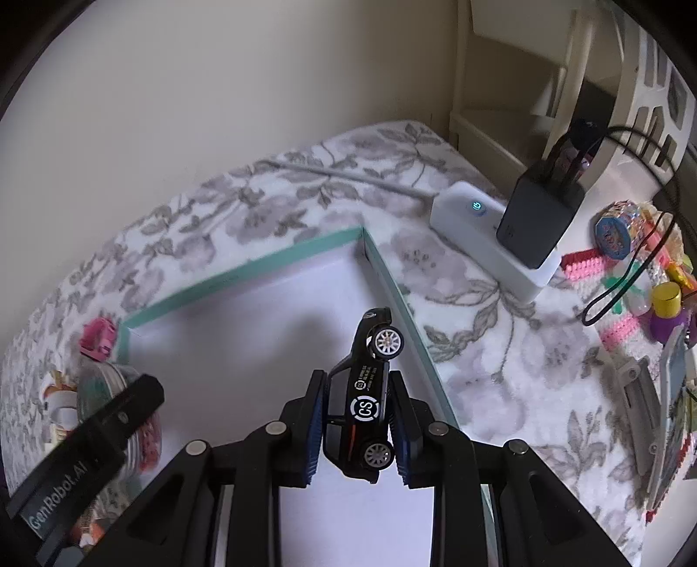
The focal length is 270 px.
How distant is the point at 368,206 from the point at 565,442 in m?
0.262

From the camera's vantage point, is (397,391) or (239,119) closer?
(397,391)

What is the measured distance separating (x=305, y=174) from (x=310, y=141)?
105mm

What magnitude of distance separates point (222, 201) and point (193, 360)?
19.0 cm

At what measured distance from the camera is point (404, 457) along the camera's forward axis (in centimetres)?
6.8

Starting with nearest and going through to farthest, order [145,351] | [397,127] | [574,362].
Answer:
[574,362] → [145,351] → [397,127]

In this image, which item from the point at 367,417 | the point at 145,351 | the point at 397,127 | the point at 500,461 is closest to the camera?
the point at 500,461

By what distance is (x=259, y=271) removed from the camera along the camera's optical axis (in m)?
0.193

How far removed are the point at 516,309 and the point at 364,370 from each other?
15.0cm

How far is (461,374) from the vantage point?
0.540ft

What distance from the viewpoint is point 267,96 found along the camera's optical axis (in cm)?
25.6

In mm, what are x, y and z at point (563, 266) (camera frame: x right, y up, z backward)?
(202, 39, -199)

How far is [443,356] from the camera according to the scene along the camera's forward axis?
0.563 ft

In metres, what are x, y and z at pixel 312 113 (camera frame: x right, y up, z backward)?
(-0.056, 0.268, -0.298)

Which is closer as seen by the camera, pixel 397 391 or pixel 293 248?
pixel 397 391

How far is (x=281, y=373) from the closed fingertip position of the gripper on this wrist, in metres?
0.067

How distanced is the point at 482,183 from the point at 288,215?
0.213m

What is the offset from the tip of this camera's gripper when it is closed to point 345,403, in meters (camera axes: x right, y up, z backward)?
(-0.004, 0.001, 0.034)

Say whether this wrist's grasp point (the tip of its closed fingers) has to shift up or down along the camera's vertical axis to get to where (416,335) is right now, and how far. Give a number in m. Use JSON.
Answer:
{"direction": "up", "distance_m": 0.021}

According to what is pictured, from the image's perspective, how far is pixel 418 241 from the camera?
21.8cm

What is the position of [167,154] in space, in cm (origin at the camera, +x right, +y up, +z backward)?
(-25.5, 20.9, -25.6)

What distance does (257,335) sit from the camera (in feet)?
0.616

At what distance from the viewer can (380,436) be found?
0.089 meters

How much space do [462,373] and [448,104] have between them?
1.405 feet

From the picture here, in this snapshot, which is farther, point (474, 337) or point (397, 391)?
point (474, 337)

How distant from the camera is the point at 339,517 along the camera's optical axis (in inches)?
5.01

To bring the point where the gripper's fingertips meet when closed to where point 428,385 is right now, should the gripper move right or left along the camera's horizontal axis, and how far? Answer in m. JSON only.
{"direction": "right", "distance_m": 0.044}
